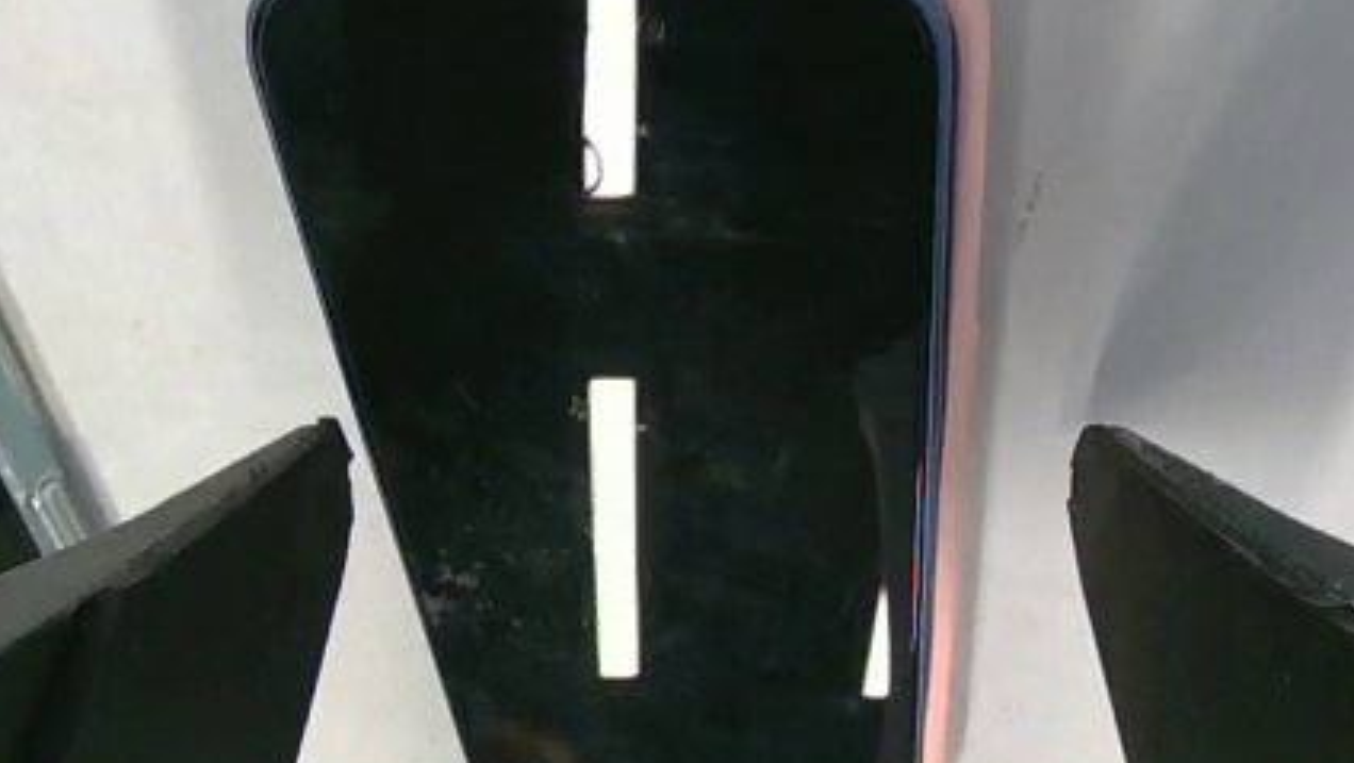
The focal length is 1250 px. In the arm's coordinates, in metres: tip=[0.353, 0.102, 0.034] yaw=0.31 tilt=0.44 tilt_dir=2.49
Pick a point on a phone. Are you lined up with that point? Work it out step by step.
Phone: at (608, 394)
Going straight down, the gripper lands at: (717, 426)
Error right in the image ≈ -0.014 m
Error up in the image ≈ 0.003 m
Image right, in the arm's axes = (cos(yaw), sin(yaw)) = (cos(0.31), sin(0.31)) = (0.952, 0.305)
Image up, in the arm's axes = (-sin(yaw), cos(yaw)) = (-0.305, 0.952)
Move = error right · image right + error up · image up = -0.014 · (0.952, 0.305) + 0.003 · (-0.305, 0.952) = (-0.014, -0.001) m
Goal = tip + move = (0.353, 0.102) + (-0.014, -0.001) = (0.339, 0.101) m
Length of the move = √((-0.014)² + (-0.001)²) = 0.014 m
Lined up (within 0.02 m)? 0.014 < 0.02, so yes
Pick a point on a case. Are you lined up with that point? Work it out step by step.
Case: at (950, 359)
Going straight down, the gripper lands at: (717, 426)
Error right in the image ≈ 0.026 m
Error up in the image ≈ 0.009 m
Image right, in the arm's axes = (cos(yaw), sin(yaw)) = (cos(0.31), sin(0.31)) = (0.952, 0.305)
Image up, in the arm's axes = (-sin(yaw), cos(yaw)) = (-0.305, 0.952)
Move = error right · image right + error up · image up = 0.026 · (0.952, 0.305) + 0.009 · (-0.305, 0.952) = (0.022, 0.016) m
Goal = tip + move = (0.353, 0.102) + (0.022, 0.016) = (0.375, 0.118) m
Length of the move = √(0.022² + 0.016²) = 0.027 m
Lined up (within 0.02 m)? 0.027 ≥ 0.02, so no
